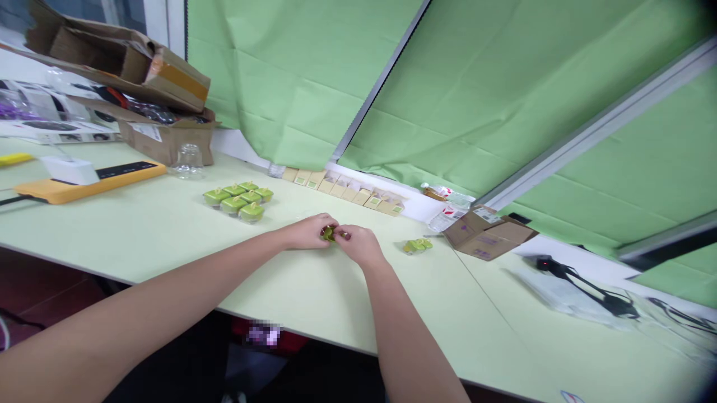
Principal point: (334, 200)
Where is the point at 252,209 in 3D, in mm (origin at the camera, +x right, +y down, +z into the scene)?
(-185, 28, 397)

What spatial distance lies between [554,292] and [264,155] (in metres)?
1.156

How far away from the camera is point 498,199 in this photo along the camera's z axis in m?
0.777

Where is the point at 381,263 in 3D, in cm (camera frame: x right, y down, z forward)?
(8.6, 15.5, 32.4)

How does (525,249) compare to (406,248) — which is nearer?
(406,248)

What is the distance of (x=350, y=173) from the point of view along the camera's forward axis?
2.380ft

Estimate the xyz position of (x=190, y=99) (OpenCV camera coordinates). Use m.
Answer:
(-0.389, -0.357, 0.475)

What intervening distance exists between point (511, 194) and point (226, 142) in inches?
48.13

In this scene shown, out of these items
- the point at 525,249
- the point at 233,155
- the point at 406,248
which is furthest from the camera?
the point at 525,249

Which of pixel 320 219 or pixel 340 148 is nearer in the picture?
pixel 320 219

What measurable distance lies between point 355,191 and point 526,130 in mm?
655

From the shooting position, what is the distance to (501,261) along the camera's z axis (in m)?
0.707

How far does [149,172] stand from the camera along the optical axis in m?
0.424

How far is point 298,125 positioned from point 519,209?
1.055 meters

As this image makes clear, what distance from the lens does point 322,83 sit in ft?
1.797

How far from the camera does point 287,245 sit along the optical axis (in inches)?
12.65

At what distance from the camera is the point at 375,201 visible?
713 millimetres

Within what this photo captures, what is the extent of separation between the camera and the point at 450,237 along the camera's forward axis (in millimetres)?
697

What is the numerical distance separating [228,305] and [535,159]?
1.098 metres

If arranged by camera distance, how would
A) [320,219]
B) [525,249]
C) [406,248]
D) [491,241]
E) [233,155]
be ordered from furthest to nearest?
[525,249], [233,155], [491,241], [406,248], [320,219]

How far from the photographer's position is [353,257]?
347 millimetres

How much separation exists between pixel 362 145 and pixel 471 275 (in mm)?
704
